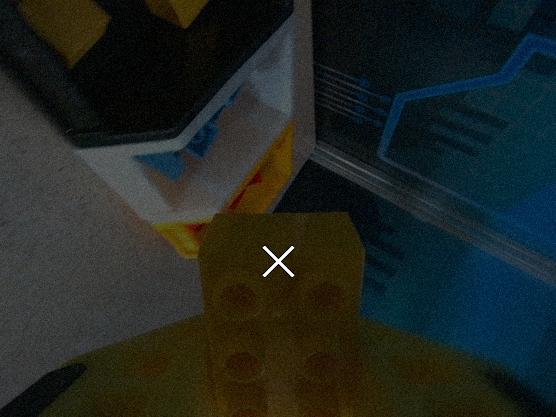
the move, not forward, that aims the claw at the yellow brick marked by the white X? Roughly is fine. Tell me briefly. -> Correction is 0 cm to the left and 3 cm up.
